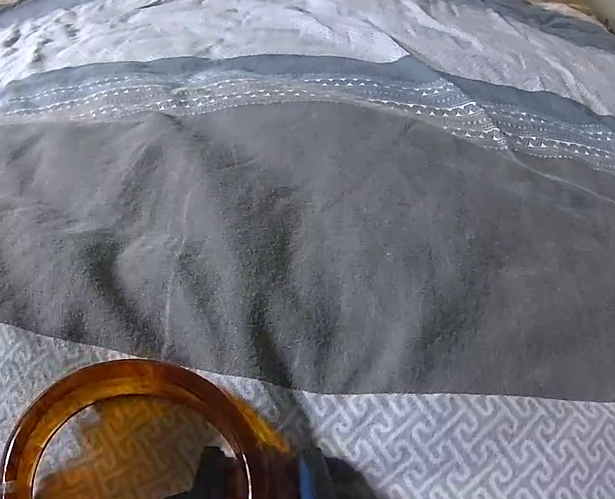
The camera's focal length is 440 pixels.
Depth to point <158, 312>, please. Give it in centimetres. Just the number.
12.6
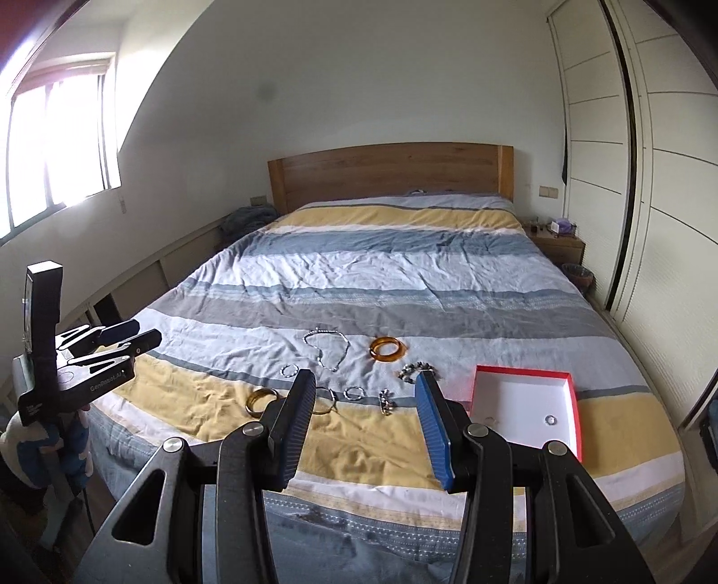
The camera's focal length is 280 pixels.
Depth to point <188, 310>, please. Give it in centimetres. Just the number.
86.9
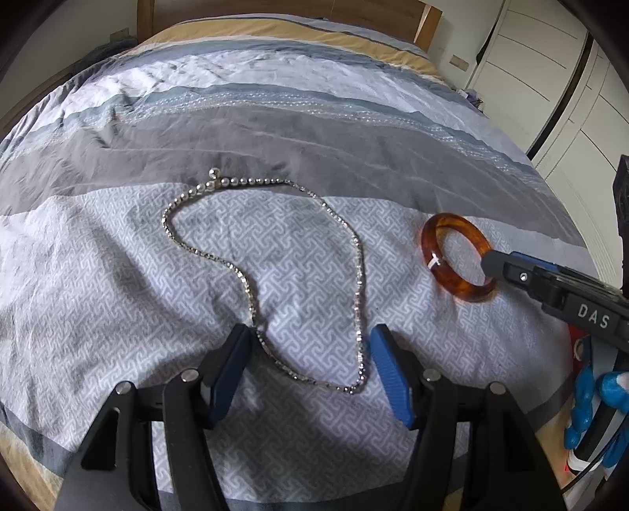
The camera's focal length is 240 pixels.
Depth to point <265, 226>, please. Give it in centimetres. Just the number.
13.7
